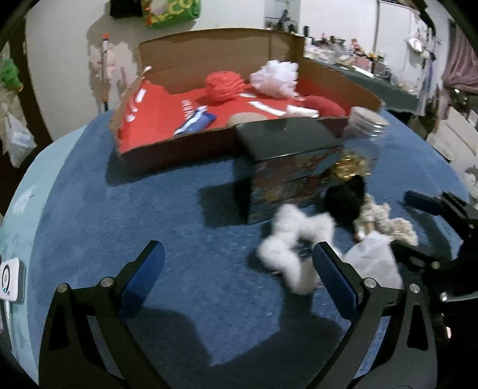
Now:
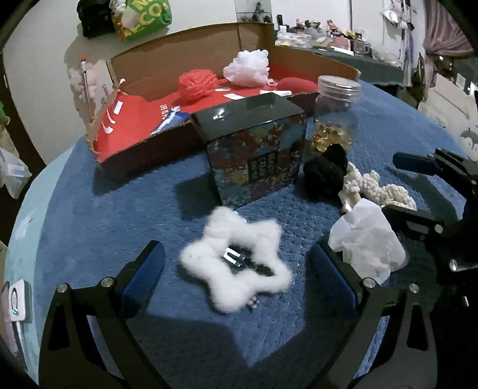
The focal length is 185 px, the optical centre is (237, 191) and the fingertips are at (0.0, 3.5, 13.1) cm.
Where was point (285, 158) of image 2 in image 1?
[315, 183]
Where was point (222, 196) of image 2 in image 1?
[251, 211]
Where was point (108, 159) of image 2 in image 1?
[131, 151]
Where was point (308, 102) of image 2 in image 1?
[336, 129]
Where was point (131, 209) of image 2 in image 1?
[150, 206]
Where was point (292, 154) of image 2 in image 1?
[321, 180]
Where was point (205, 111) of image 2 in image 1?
[246, 124]
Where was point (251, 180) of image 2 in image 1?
[280, 199]
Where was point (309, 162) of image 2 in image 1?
[332, 188]
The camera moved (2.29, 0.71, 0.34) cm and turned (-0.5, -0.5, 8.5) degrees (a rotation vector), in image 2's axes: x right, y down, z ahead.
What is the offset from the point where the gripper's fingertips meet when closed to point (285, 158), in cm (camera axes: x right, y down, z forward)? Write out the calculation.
In image 1: (315, 183)
Lens distortion: too large to triangulate
Depth by eye ≈ 12.4 cm
Right of the camera ≈ 3.4 cm
Down from the camera ≈ -2.2 cm
Offset = (right, down, depth) - fingertips = (3.4, -2.2, 12.4) - (0.0, 3.5, 13.1) = (3.4, -5.7, -0.7) cm
If I closed now, would that point be between the fingertips? no
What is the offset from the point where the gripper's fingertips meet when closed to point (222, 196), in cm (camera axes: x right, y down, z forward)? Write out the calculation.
In image 1: (251, 211)
Lens distortion: small
Without the rotation = (251, 211) rotated by (0.5, 0.5, -8.5) degrees = (255, 207)
Disparity in x = 255 - 222 = 33 px
Pixels from centre = 255 - 237 = 18 px
Depth = (focal length · move right - pixels from centre · move ahead) / disparity = (185 · 2.29 - 18 · 0.34) / 33 = (423.65 - 6.12) / 33 = 417.53 / 33 = 12.7 cm
Right of the camera = (x - centre x) · depth / focal length = (222 - 237) · 12.7 / 185 = -1.0 cm
Down from the camera = (y - centre y) · depth / focal length = (196 - 191) · 12.7 / 185 = 0.3 cm
Offset = (right, down, depth) - fingertips = (-1.0, 0.3, 12.7) - (0.0, 3.5, 13.1) = (-1.0, -3.2, -0.4) cm
If I closed now, would that point be between the fingertips? no
